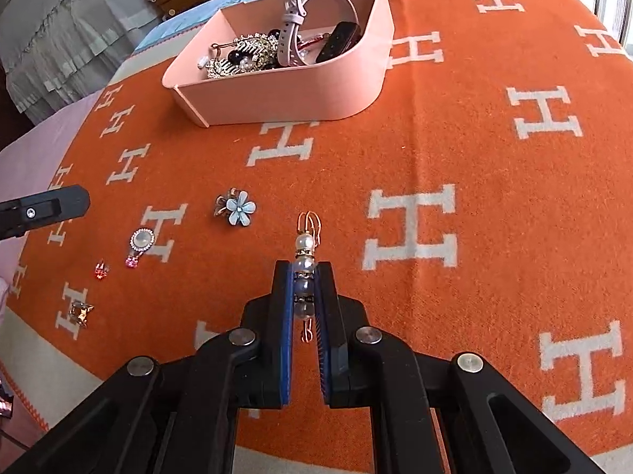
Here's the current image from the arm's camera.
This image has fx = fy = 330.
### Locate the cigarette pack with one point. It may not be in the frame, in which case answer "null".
null

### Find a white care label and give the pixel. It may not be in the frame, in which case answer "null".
null

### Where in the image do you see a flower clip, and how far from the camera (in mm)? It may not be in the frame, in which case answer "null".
(239, 207), 193mm

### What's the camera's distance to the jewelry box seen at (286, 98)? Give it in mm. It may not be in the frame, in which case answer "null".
211mm.

